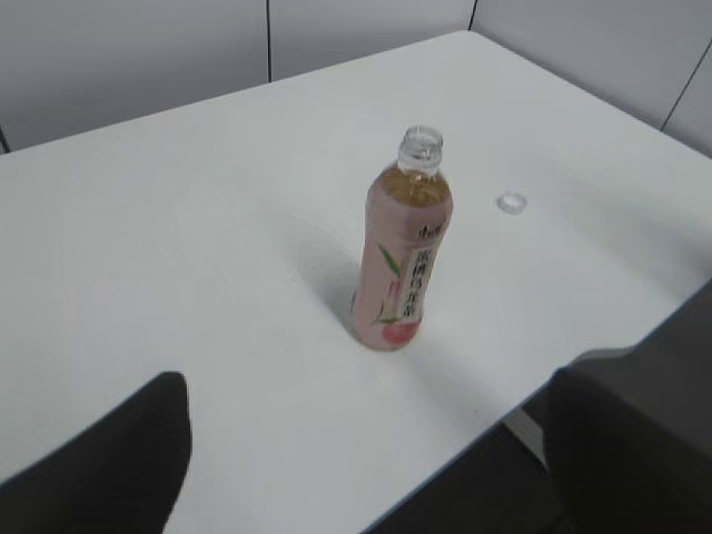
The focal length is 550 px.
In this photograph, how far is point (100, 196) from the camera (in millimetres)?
587

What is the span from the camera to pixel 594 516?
9.1 cm

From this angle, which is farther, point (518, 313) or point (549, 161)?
point (549, 161)

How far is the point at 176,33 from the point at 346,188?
33.8 centimetres

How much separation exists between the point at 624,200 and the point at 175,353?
0.540 metres

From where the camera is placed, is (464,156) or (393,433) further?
(464,156)

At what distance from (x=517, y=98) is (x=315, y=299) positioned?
498 mm

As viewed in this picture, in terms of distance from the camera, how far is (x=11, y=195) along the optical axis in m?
0.575

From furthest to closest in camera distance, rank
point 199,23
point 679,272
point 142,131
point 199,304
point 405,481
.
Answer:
point 199,23
point 142,131
point 679,272
point 199,304
point 405,481

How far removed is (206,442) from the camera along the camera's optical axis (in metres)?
0.413

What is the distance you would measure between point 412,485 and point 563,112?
60.6 centimetres

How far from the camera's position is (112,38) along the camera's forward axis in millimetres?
705

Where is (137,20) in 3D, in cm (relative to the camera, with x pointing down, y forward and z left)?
(-29.3, 70.9, 28.0)

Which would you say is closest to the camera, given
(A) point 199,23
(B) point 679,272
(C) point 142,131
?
(B) point 679,272

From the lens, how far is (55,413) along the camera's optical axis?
417 mm

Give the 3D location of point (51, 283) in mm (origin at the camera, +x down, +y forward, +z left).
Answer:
(31, 502, 277)

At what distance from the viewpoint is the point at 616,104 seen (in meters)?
0.838

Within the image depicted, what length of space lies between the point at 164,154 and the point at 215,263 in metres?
0.191

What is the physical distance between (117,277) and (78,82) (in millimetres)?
344

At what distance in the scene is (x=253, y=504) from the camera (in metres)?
0.385

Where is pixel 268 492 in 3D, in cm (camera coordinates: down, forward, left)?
(17.3, 39.1, 6.2)

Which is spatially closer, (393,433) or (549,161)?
(393,433)

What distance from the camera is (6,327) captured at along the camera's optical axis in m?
0.464
